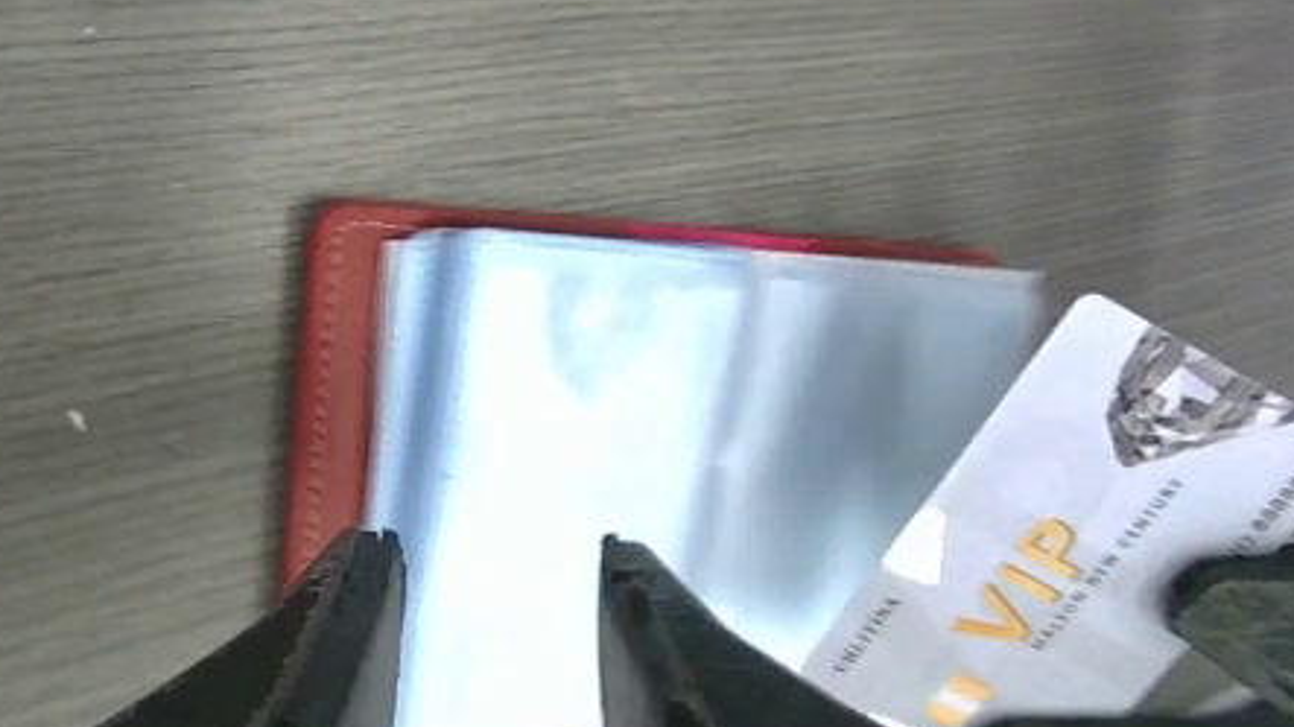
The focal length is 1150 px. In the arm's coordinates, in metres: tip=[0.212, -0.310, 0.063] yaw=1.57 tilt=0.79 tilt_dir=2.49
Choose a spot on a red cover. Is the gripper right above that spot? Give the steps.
Red cover: pixel (331, 413)
Spot straight below the gripper: (361, 480)
Gap right in the picture ≈ -0.004 m
Gap up in the picture ≈ 0.011 m
Picture right, in the arm's axes = (cos(yaw), sin(yaw)) = (cos(1.57), sin(1.57)) = (0.001, 1.000)
Picture up, in the arm's axes = (-sin(yaw), cos(yaw)) = (-1.000, 0.001)
Move = gap right * picture right + gap up * picture up = -0.004 * (0.001, 1.000) + 0.011 * (-1.000, 0.001) = (-0.011, -0.004) m
Target = tip + move = (0.212, -0.310) + (-0.011, -0.004) = (0.201, -0.314) m
Length of the move = sqrt((-0.011)^2 + (-0.004)^2) = 0.012 m
Lined up (within 0.02 m)? 0.012 < 0.02, so yes
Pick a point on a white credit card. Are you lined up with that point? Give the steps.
White credit card: pixel (1131, 462)
Spot straight below the gripper: (361, 480)
Gap right in the picture ≈ 0.108 m
Gap up in the picture ≈ 0.002 m
Picture right, in the arm's axes = (cos(yaw), sin(yaw)) = (cos(1.57), sin(1.57)) = (0.001, 1.000)
Picture up, in the arm's axes = (-sin(yaw), cos(yaw)) = (-1.000, 0.001)
Move = gap right * picture right + gap up * picture up = 0.108 * (0.001, 1.000) + 0.002 * (-1.000, 0.001) = (-0.002, 0.108) m
Target = tip + move = (0.212, -0.310) + (-0.002, 0.108) = (0.210, -0.202) m
Length of the move = sqrt((-0.002)^2 + 0.108^2) = 0.108 m
Lined up (within 0.02 m)? 0.108 >= 0.02, so no
